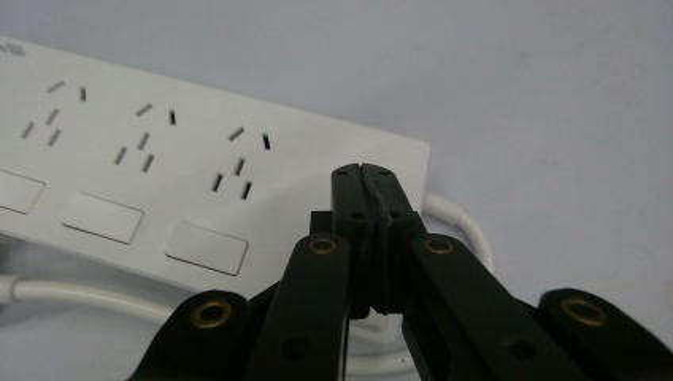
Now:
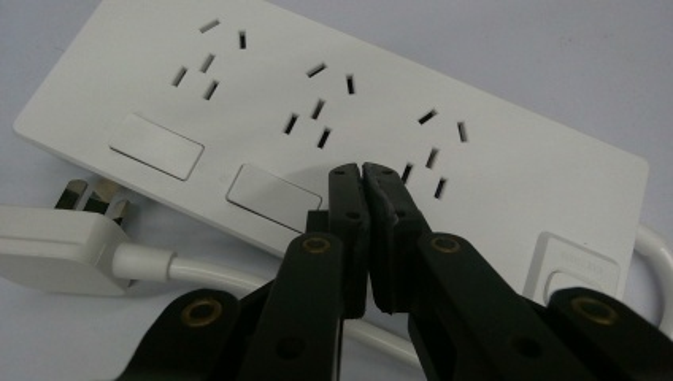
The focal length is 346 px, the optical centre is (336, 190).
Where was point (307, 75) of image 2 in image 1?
[135, 115]
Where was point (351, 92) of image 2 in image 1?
[173, 124]
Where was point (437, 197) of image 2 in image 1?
[244, 199]
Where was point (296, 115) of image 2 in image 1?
[125, 148]
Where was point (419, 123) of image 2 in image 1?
[229, 140]
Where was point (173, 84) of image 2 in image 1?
[22, 137]
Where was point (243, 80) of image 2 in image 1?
[82, 126]
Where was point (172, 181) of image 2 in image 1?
[16, 216]
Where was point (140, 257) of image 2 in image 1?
out of view
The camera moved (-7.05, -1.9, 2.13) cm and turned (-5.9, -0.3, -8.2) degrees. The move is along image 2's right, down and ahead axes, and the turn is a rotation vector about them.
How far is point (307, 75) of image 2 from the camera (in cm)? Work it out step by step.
Match in image 1: (135, 115)
Lens distortion: small
Without the rotation = (135, 115) rotated by (5.9, 0.3, 8.2) degrees = (147, 48)
Parallax in x = 147 − 307 = -160 px
Pixels from centre = 147 − 336 = -189 px
Depth = (focal length × move right − pixels from centre × move ahead) / parallax = (346 × (-7.05) − (-189) × 2.13) / (-160) = (-2439.3 − (-402.57)) / (-160) = -2036.73 / (-160) = 12.7 cm
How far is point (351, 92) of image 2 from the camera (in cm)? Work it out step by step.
Match in image 1: (173, 124)
Lens distortion: small
Without the rotation = (173, 124) rotated by (5.9, 0.3, 8.2) degrees = (184, 63)
Parallax in x = 184 − 351 = -167 px
Pixels from centre = 184 − 336 = -152 px
Depth = (focal length × move right − pixels from centre × move ahead) / parallax = (346 × (-7.05) − (-152) × 2.13) / (-167) = (-2439.3 − (-323.76)) / (-167) = -2115.54 / (-167) = 12.7 cm
